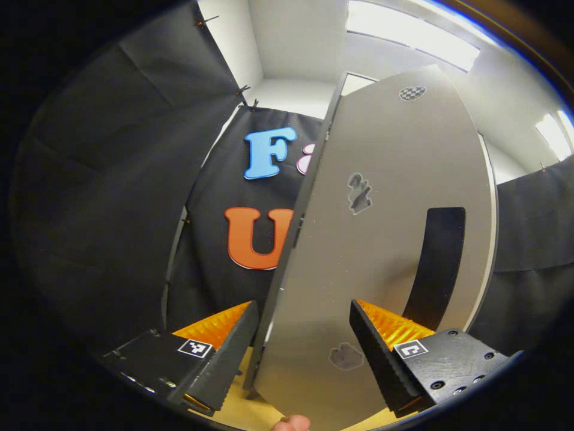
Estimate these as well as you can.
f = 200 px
Is pixel (146, 213) farther from the camera than pixel (242, 324)?
A: No
B: Yes
=> B
Depth reading at pixel (166, 137)?
A: 57.2 cm
B: 29.7 cm
=> A
Pixel (329, 168) is how far from the camera?
A: 29.3 cm
B: 20.1 cm
C: 42.7 cm
=> A
Guess how far pixel (337, 149) is from the lens.
A: 61.7 cm
B: 29.1 cm
C: 6.5 cm
D: 13.7 cm
=> B
Compared with pixel (245, 323), is pixel (240, 214) farther from the camera?
A: No
B: Yes
=> B
